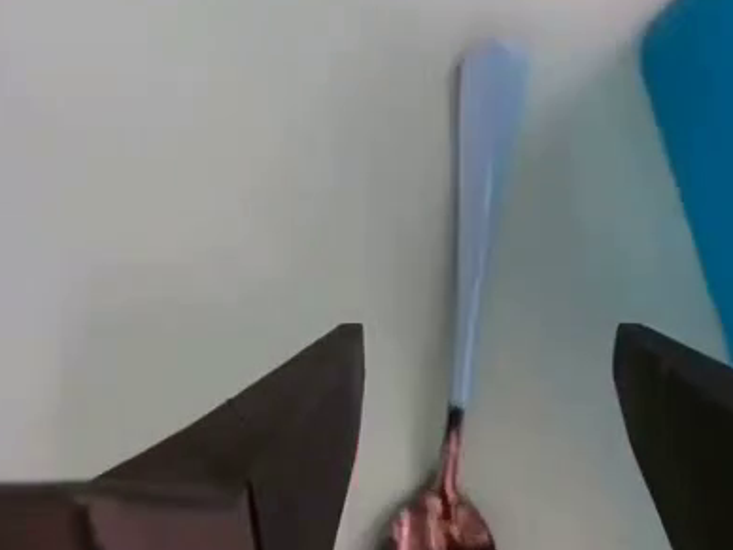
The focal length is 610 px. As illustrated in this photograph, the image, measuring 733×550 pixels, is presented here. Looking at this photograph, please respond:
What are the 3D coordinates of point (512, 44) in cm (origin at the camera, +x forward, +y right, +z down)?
(16.3, 4.0, -6.3)

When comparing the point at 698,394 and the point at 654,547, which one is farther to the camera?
the point at 654,547

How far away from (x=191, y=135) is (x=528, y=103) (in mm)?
88

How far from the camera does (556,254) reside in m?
0.164

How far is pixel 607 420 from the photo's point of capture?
16.6cm

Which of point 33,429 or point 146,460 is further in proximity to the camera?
point 33,429

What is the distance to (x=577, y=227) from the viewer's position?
16.5 centimetres

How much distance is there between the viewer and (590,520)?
16.6cm

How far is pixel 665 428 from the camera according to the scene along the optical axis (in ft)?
0.275

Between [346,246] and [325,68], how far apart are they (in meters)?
0.046

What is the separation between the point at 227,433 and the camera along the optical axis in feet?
0.228

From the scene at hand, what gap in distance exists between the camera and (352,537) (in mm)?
160

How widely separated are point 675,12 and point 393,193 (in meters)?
0.084

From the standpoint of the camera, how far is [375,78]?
0.523ft

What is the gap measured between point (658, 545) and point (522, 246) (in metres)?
0.094

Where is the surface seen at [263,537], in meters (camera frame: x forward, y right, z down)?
(0.064, -0.010, 0.026)

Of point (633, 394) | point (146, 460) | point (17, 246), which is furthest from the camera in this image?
point (17, 246)

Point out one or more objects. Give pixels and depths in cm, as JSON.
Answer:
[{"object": "light-blue-handled spoon", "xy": [478, 216], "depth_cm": 16.2}]
